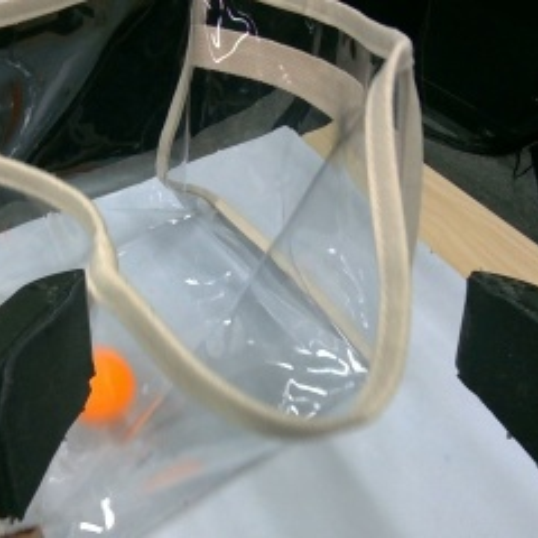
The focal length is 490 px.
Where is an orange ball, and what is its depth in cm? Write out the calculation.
Position in the image: (115, 379)
Edges: (102, 422), (118, 354)
Apparent size = √((118 − 102)² + (422 − 354)²) = 70 px
Actual size ≈ 4.5 cm
Distance from the camera = focal length × actual size ÷ apparent size = 490 × 4.5 ÷ 70 = 31.5 cm
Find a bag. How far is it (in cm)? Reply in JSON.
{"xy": [167, 144], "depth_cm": 35.0}
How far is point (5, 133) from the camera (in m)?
0.271
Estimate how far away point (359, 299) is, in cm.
34.2
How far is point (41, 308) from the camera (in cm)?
7.8
